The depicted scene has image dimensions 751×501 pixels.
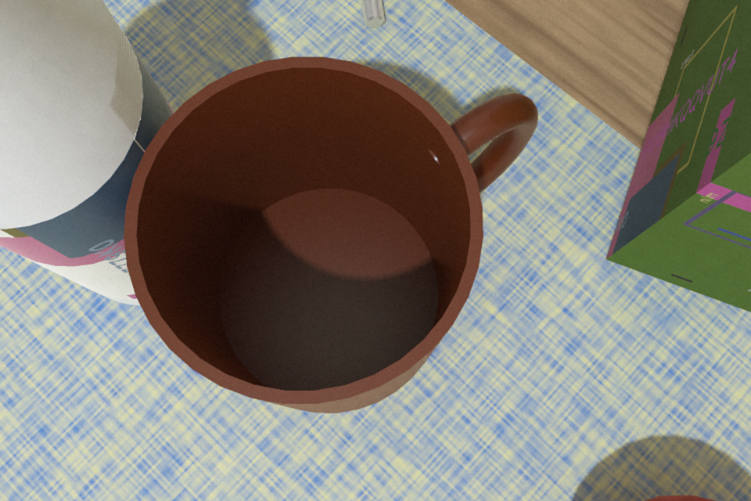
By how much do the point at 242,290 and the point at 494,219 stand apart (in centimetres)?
9.7

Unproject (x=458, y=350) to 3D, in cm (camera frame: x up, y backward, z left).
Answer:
(-3.6, -28.2, -3.0)

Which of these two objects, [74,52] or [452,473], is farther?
[452,473]

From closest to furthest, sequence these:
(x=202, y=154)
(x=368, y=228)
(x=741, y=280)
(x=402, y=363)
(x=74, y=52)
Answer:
1. (x=74, y=52)
2. (x=402, y=363)
3. (x=202, y=154)
4. (x=741, y=280)
5. (x=368, y=228)

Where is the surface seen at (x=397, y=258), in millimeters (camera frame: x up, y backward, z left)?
(-3, -285, -8)

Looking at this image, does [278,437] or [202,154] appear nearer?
[202,154]

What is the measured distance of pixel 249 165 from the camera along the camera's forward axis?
0.24 meters

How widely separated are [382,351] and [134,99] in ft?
0.45

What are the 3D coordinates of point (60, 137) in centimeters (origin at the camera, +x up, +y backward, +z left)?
(2.3, -15.7, 6.3)

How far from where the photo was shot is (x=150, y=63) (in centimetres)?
30.7

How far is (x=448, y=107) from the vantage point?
0.30 m

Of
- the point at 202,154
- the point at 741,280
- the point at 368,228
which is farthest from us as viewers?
the point at 368,228

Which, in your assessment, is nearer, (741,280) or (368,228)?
(741,280)

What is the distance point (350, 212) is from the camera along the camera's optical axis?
289 mm

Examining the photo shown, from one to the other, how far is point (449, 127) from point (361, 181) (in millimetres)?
89

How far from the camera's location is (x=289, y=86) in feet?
0.67

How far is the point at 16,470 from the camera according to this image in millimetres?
273

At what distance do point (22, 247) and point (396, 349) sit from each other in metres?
0.13

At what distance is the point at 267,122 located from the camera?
222mm

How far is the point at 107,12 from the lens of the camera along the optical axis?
0.550ft

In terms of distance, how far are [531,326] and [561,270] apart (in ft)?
0.08

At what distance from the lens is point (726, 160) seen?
192mm

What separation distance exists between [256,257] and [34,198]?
12.5 centimetres
